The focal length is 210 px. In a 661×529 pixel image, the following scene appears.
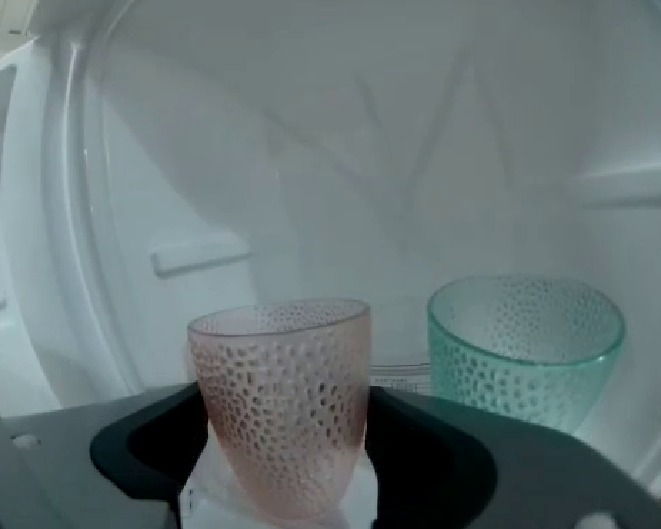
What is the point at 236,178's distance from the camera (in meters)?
0.155

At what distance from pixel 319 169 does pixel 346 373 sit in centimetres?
18.1

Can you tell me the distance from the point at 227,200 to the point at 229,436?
0.145 m

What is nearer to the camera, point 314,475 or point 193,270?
point 314,475

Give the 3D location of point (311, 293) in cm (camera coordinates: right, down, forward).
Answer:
(-1.9, 3.0, 21.7)

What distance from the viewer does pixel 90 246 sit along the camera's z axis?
0.196 ft

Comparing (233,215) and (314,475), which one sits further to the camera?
(233,215)

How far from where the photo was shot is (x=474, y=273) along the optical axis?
0.174 m

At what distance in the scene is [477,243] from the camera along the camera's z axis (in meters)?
0.169

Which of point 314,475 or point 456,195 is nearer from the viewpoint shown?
point 314,475

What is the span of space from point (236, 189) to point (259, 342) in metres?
0.142

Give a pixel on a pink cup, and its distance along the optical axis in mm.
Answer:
(280, 368), 51 mm

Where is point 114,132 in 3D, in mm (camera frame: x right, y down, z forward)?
(-104, -72, 67)

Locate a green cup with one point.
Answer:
[524, 348]

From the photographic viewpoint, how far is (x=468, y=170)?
16.2 centimetres

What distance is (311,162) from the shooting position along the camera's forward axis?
19.4cm

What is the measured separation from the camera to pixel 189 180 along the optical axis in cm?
11.3

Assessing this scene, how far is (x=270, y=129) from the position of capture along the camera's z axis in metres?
0.196

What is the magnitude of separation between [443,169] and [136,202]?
0.214 m
